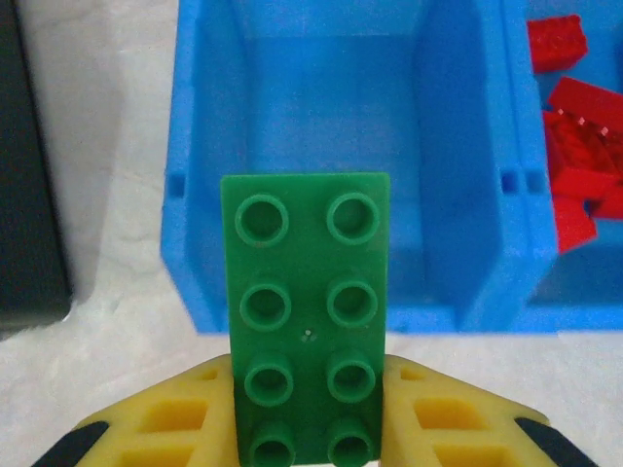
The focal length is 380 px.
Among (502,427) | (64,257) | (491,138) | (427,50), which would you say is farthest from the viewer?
(64,257)

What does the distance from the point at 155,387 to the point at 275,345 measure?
0.080 ft

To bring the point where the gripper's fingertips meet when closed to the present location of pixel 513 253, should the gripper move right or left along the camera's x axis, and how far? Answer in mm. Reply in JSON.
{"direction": "right", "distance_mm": 83}

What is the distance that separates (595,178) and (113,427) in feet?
0.868

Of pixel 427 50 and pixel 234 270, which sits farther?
pixel 427 50

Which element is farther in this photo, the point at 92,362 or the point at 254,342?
the point at 92,362

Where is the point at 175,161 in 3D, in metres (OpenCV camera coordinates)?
(-0.057, -0.032, 0.166)

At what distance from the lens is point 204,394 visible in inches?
2.80

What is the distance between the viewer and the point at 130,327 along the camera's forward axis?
0.864 feet

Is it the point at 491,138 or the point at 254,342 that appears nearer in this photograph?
the point at 254,342

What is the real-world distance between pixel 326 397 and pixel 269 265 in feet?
0.101

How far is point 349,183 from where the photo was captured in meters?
0.071

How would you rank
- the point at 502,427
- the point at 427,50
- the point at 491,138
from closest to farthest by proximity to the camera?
the point at 502,427, the point at 491,138, the point at 427,50

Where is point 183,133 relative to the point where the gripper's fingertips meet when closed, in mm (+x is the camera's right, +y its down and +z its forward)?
(-55, -80, 76)

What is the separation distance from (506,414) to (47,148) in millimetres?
337

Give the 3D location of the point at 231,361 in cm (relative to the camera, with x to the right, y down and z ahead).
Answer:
(-1.7, 2.8, 8.5)

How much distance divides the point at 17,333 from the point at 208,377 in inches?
10.34

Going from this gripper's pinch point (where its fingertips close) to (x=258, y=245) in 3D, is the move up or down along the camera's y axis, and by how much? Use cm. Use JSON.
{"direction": "up", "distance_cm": 3.3}

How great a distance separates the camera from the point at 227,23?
0.231m

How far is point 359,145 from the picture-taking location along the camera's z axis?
0.917 feet

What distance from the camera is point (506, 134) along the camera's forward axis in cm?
16.4

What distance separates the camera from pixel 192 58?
6.94 inches

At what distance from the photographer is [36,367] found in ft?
0.853

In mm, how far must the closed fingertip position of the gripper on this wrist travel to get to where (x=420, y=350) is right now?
184

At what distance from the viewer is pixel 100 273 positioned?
271 mm

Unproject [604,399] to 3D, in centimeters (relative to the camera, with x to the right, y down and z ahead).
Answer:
(19.3, 10.7, 24.5)

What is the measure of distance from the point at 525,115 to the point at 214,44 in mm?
159
